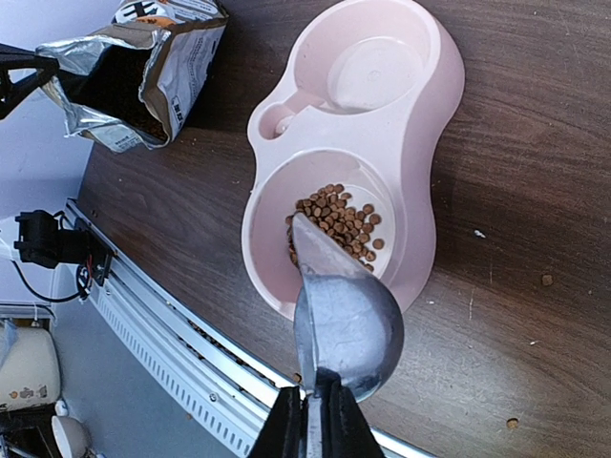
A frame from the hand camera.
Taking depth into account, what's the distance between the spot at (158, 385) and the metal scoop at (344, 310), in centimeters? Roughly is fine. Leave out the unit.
40
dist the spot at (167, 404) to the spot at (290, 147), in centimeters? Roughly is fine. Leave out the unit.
36
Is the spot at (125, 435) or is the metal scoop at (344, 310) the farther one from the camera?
spot at (125, 435)
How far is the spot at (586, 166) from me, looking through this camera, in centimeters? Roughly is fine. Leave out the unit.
18
